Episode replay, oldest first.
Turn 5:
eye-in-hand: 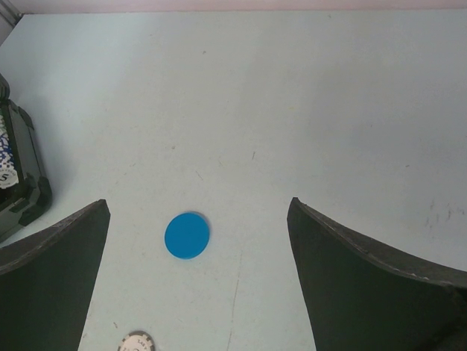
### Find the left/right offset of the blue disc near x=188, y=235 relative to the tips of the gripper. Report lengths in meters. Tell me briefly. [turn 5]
Maybe 0.011 metres left.

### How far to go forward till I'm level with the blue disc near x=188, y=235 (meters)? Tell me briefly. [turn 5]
The blue disc near x=188, y=235: 0.084 metres.

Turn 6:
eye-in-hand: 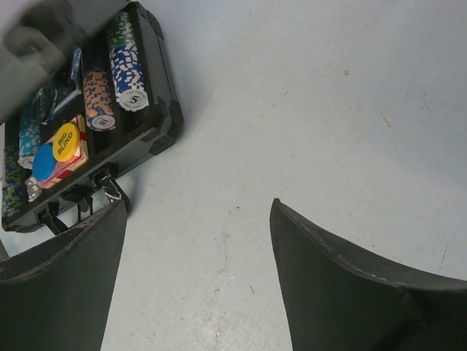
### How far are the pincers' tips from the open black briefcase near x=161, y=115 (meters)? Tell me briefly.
0.215 metres, roughly.

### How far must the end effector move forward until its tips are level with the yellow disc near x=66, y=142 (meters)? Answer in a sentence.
It's 0.203 metres.

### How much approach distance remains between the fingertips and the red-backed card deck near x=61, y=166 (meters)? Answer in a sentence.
That'd be 0.181 metres.

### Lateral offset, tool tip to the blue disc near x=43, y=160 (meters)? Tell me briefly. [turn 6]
Best guess: 0.208 metres left.

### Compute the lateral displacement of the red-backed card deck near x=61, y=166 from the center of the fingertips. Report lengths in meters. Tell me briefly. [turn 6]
0.174 metres left, roughly.

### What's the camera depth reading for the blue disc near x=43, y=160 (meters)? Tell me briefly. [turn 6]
0.430 metres or so.

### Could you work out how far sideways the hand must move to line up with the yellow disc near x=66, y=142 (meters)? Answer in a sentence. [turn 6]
It comes to 0.168 metres left.

